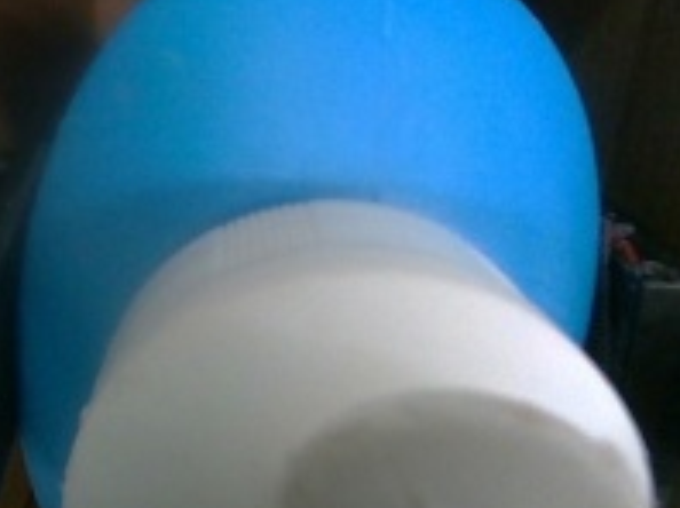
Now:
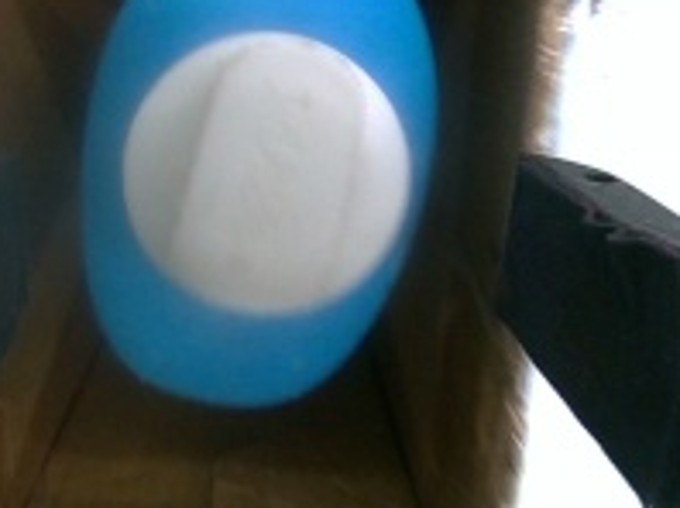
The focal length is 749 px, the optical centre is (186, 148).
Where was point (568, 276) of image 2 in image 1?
on the gripper
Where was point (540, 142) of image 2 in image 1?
out of view
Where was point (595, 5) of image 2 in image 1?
out of view
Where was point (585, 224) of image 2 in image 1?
on the gripper
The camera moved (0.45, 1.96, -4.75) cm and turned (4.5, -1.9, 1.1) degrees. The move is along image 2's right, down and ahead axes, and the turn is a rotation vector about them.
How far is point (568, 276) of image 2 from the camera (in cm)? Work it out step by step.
Match in image 1: it moves with the camera, so can't triangulate
Depth: about 8.3 cm
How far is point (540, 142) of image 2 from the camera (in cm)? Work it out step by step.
Match in image 1: out of view, so can't triangulate
Depth: about 9.9 cm
